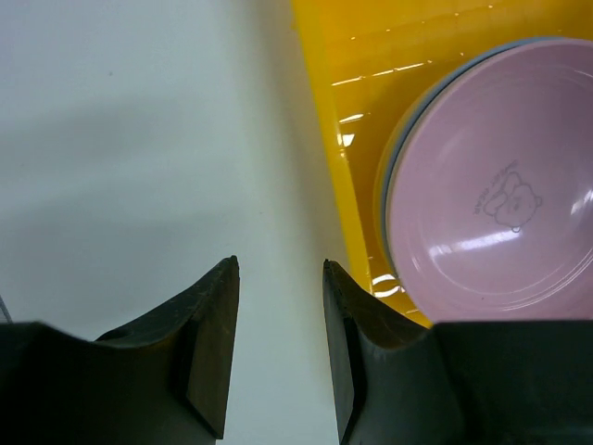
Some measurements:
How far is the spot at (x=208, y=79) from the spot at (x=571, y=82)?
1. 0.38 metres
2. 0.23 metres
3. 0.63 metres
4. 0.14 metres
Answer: 2. 0.23 metres
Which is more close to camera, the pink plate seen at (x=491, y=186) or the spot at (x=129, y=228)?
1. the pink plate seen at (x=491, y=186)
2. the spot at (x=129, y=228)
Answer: 1. the pink plate seen at (x=491, y=186)
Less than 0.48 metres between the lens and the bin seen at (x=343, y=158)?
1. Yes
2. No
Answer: 1. Yes
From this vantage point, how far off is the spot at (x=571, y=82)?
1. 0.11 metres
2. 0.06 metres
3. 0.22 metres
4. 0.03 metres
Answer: 3. 0.22 metres
